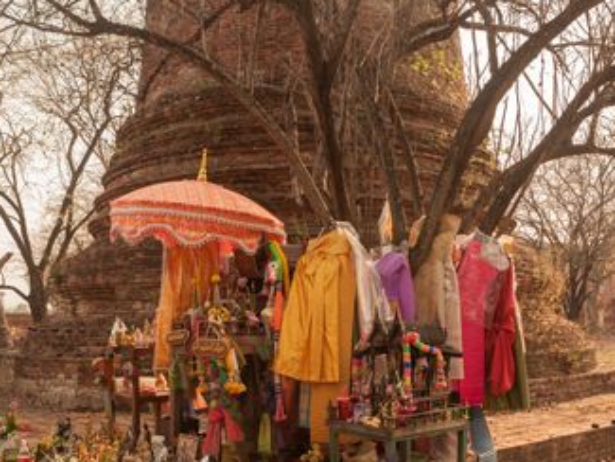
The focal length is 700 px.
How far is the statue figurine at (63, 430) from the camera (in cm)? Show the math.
Endpoints: (68, 415), (60, 450)
True span ≈ 28.9 cm
Apparent span = √((68 − 60)² + (450 − 415)²) = 36 px
Distance from the camera = focal length × true span / apparent span = 700 × 28.9 / 36 = 561.9 cm
